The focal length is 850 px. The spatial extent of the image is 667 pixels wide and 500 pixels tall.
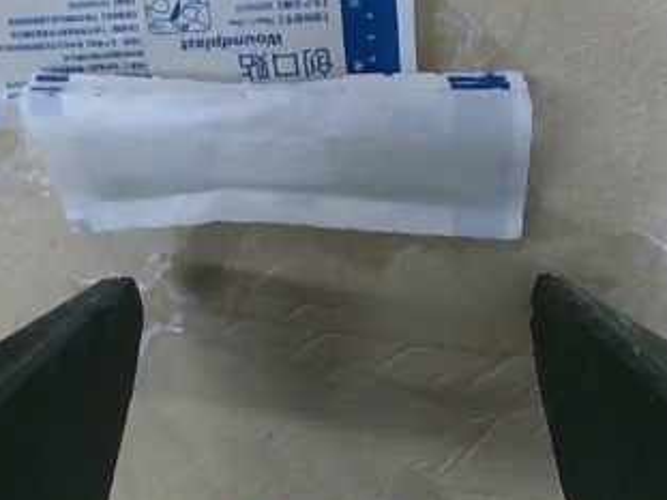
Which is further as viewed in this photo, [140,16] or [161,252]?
[161,252]

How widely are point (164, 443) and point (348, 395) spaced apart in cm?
4.1

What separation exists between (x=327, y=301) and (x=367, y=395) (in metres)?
0.02

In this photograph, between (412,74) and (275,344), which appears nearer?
(412,74)

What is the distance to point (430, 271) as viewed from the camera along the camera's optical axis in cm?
15.5

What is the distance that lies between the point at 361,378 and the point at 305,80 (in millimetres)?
59

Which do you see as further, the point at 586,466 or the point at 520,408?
the point at 520,408

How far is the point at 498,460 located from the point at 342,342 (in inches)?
1.50

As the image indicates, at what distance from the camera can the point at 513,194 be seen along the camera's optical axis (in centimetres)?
14.0

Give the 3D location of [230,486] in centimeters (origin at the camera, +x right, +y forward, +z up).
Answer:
(-2.1, 17.8, -4.9)

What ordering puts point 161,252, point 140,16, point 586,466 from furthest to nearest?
point 161,252, point 140,16, point 586,466

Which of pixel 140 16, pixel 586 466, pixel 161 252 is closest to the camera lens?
pixel 586 466

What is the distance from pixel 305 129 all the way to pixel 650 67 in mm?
58

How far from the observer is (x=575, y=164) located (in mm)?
144

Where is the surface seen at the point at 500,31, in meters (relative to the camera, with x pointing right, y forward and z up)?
(0.028, 0.139, 0.037)

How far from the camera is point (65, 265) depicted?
0.17 m

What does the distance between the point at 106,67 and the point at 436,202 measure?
0.204ft

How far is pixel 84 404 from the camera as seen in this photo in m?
0.12

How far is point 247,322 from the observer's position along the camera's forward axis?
0.541 feet

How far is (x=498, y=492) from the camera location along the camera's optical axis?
0.548ft

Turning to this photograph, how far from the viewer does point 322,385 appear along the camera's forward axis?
166 mm

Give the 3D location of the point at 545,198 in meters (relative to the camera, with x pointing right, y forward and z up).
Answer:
(0.037, 0.147, 0.009)

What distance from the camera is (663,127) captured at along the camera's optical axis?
13.9 cm
